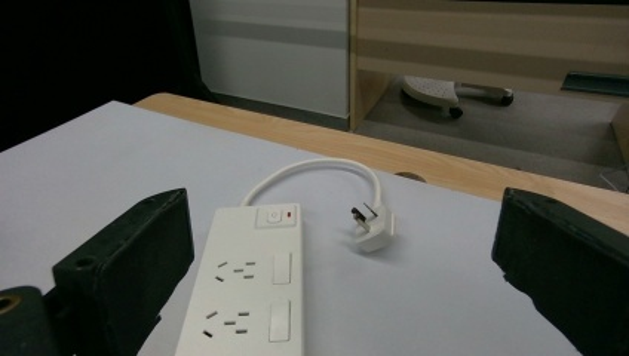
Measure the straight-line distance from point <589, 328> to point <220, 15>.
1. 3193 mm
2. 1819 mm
2.
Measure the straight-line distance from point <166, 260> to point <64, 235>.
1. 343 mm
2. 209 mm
1.
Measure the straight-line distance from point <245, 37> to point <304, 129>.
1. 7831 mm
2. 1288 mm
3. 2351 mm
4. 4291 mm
2.
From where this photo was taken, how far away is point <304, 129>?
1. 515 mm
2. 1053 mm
1.
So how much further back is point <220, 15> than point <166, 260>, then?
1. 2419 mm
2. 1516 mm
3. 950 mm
2.
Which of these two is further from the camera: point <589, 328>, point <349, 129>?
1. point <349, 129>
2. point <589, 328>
1.
